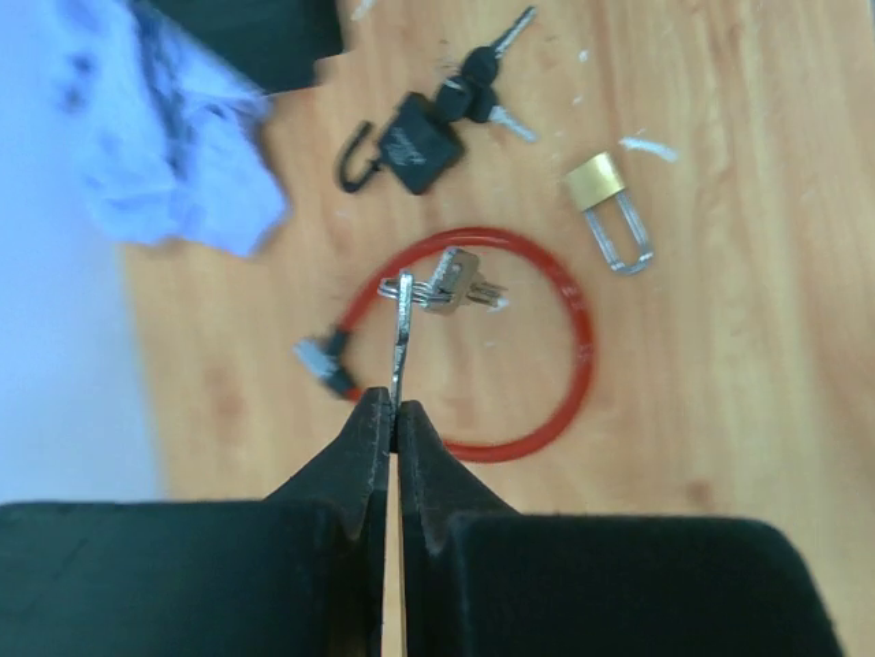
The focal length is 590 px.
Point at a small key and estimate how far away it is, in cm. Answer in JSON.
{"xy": [454, 95], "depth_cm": 39.5}
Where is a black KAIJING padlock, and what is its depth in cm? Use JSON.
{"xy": [419, 144], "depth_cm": 40.7}
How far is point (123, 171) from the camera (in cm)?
56.3
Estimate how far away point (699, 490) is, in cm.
35.4
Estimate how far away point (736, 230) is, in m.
0.326
